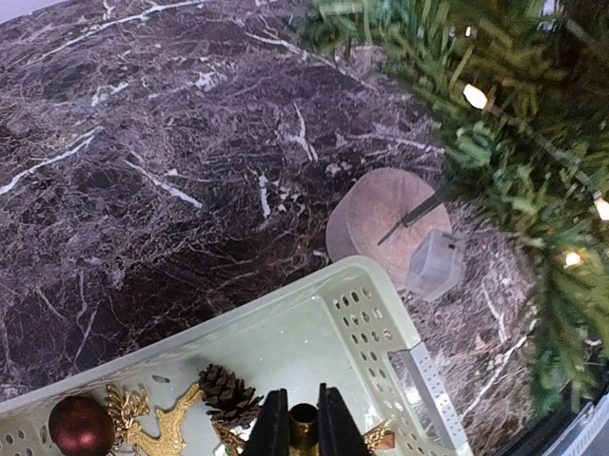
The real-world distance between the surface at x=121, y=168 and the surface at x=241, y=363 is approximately 19.1 centimeters.
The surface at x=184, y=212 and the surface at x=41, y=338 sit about 16.2 centimeters from each other.
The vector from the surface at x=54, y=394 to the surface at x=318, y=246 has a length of 21.9 centimeters.
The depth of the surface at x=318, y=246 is 27.1 centimeters.
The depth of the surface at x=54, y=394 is 12.3 centimeters.
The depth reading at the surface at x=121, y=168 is 25.4 centimeters.
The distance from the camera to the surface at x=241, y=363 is 22.5 centimeters.
